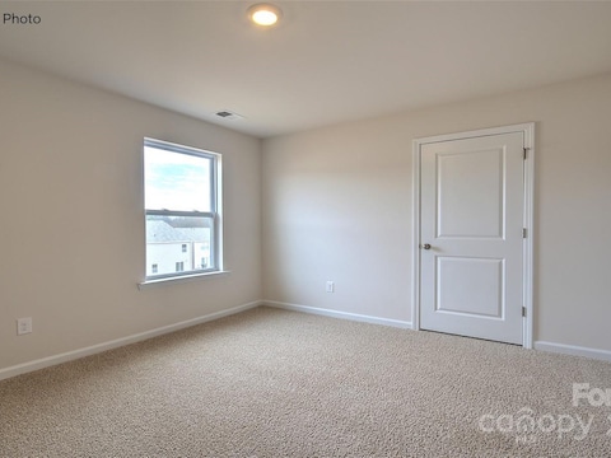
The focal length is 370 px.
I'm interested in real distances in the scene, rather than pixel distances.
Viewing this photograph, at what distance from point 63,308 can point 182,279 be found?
1.12 metres

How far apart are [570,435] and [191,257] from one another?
11.2 feet

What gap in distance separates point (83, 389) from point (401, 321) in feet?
9.48

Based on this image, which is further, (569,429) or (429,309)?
(429,309)

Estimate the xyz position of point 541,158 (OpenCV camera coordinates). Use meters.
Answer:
(1.99, -0.60, 3.16)

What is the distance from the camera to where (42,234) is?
2.71 metres

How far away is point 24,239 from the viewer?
8.58 feet

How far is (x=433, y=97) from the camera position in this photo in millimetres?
3378

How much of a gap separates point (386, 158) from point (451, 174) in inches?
27.3

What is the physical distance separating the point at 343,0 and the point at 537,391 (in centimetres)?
265

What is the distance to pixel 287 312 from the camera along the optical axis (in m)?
4.54

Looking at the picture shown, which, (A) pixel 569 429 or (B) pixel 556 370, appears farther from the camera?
(B) pixel 556 370

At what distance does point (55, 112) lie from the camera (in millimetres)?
2782

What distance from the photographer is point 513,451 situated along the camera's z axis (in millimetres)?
1797

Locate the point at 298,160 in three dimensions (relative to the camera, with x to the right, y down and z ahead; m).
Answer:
(-0.09, -0.84, 4.54)

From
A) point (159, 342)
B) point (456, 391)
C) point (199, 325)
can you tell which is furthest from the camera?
point (199, 325)

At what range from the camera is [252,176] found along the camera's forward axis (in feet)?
15.5

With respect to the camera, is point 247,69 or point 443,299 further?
point 443,299

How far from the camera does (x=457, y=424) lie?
79.8 inches

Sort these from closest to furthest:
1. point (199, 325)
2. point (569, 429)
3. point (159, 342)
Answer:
1. point (569, 429)
2. point (159, 342)
3. point (199, 325)

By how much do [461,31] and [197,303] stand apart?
134 inches

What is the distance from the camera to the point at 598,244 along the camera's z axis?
294 cm

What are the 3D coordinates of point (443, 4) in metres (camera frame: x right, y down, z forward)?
(0.73, -1.20, 1.98)
